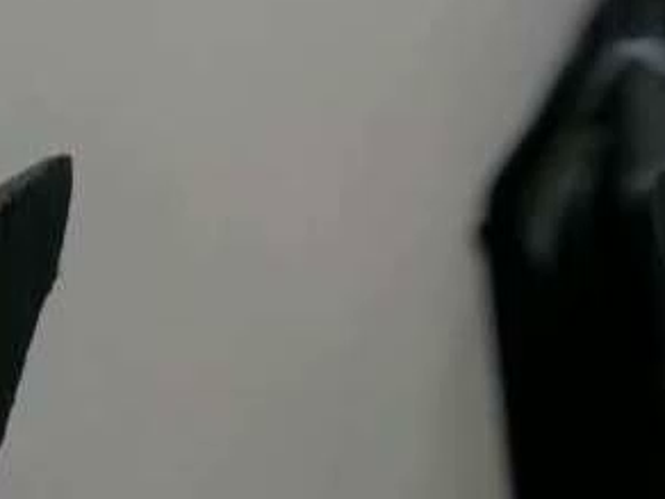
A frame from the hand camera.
Operator: Judging from the image, how far is the spot at 436,105 from the spot at 121,434?
[A] 13.4 cm
[B] 20.9 cm
Robot: [B]
Operator: Tell me how far into the scene the spot at 55,55 sits, measured from the camera.
[A] 33.8 cm
[B] 16.3 cm
[C] 3.8 cm
[D] 7.9 cm
Robot: [A]
Operator: Give an estimate of the distance between the spot at 515,158 and the spot at 55,55.
[A] 15.9 cm
[B] 25.3 cm
Robot: [B]
Operator: How do the spot at 64,331 and the spot at 515,158 compare, which is closer to the camera?
[A] the spot at 64,331
[B] the spot at 515,158
Robot: [A]
Operator: What depth does the camera see the spot at 137,342 at?
[A] 36.3 cm
[B] 18.4 cm
[C] 141.6 cm
[D] 71.7 cm
Robot: [A]
Operator: How much distance separates the camera from the spot at 356,92?
[A] 39.3 cm
[B] 63.5 cm
Robot: [A]
